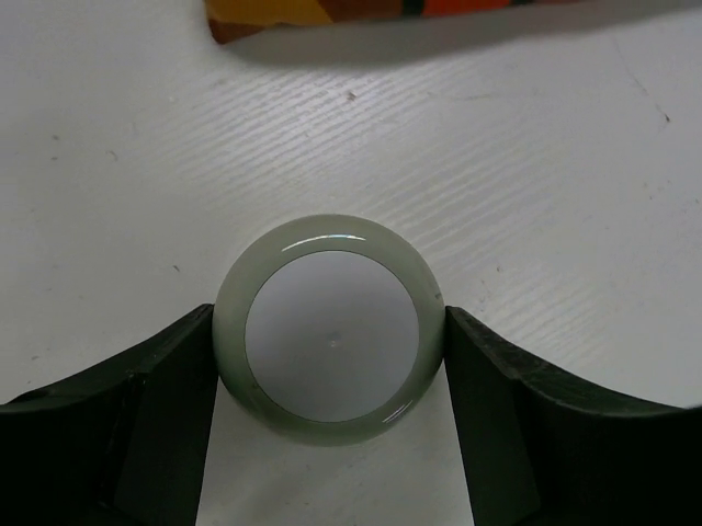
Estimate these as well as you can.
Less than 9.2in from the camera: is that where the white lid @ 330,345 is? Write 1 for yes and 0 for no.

1

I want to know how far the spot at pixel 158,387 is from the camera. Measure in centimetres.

That's 9.1cm.

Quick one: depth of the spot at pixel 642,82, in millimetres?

162mm or so.

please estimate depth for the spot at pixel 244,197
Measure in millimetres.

Somewhere near 151mm.

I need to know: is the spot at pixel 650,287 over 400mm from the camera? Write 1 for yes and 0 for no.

0

